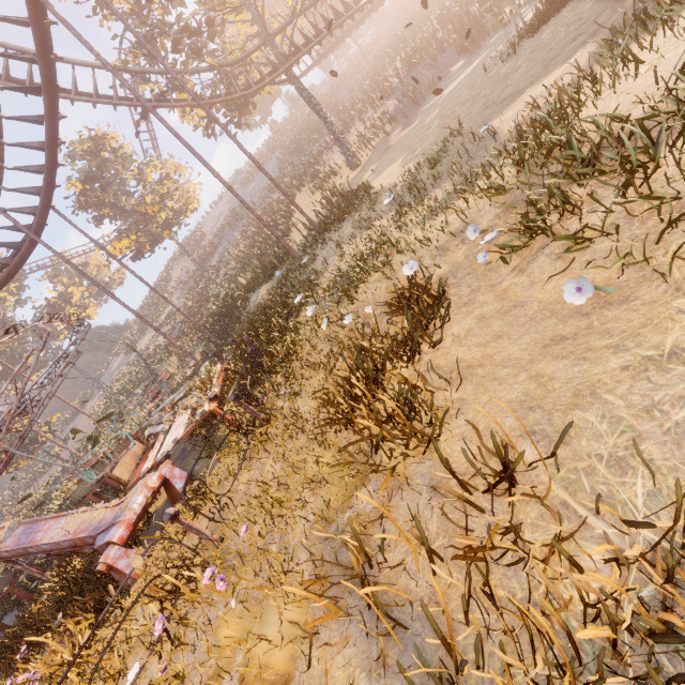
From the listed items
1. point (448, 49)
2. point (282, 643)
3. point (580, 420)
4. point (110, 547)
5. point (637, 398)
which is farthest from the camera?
point (448, 49)

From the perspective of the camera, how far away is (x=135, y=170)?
3475cm

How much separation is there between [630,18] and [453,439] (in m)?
6.93

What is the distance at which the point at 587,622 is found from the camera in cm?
144

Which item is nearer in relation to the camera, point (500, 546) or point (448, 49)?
point (500, 546)

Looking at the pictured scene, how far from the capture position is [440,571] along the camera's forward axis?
1.95m

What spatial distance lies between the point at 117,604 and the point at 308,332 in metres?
5.22

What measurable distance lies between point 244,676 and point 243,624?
472 millimetres

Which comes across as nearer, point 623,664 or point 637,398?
point 623,664

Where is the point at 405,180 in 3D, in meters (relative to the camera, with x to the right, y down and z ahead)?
(1.78, -4.62, 9.76)

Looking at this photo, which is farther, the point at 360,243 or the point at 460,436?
the point at 360,243

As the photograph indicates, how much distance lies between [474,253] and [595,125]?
1725 mm

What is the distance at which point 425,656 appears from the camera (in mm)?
1863

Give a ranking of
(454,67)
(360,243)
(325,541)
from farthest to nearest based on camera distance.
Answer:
(454,67) → (360,243) → (325,541)

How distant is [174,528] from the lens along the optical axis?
5.41m

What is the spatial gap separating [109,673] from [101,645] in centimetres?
100

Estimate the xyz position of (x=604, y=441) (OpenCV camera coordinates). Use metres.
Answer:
(1.44, 0.55, 1.89)

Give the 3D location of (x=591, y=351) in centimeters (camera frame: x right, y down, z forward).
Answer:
(172, 6, 236)

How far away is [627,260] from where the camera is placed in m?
2.51

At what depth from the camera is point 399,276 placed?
18.8ft

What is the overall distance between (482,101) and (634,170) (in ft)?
28.4

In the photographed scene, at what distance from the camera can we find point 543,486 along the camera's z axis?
1971mm

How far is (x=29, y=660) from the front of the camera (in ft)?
20.3
